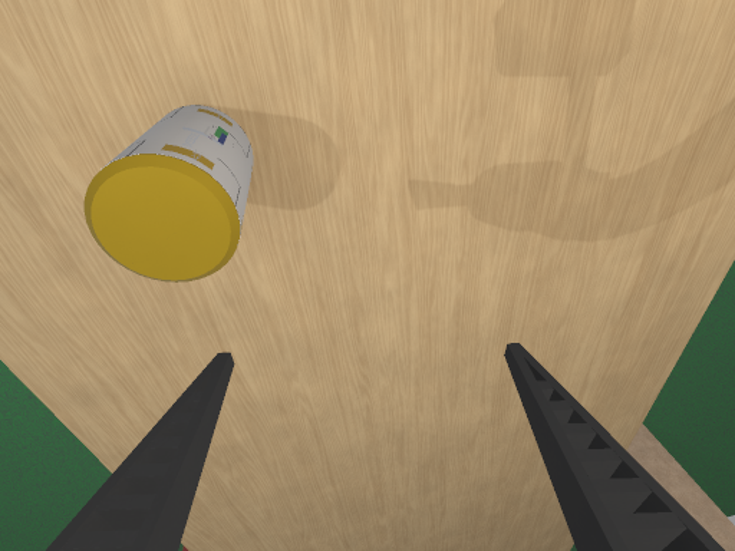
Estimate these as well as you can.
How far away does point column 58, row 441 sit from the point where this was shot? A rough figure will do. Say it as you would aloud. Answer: one thousand three hundred ninety-one millimetres
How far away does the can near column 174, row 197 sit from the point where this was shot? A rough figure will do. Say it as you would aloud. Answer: one hundred sixty-five millimetres
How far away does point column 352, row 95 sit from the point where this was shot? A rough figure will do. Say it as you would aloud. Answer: two hundred sixty-eight millimetres
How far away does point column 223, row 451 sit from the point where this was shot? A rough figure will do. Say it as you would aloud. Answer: four hundred sixty-eight millimetres
